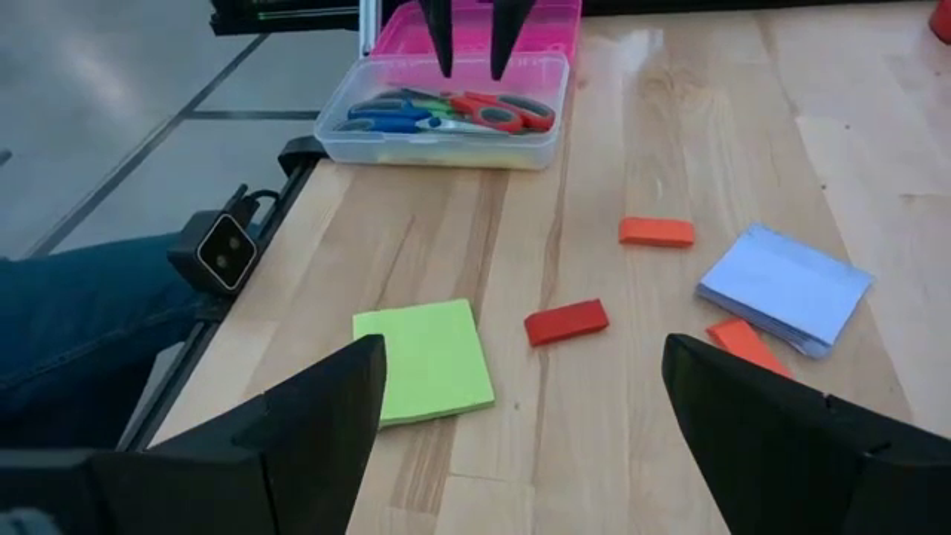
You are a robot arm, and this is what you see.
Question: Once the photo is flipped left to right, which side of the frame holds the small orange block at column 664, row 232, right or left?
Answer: left

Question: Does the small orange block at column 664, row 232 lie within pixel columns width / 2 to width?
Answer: yes

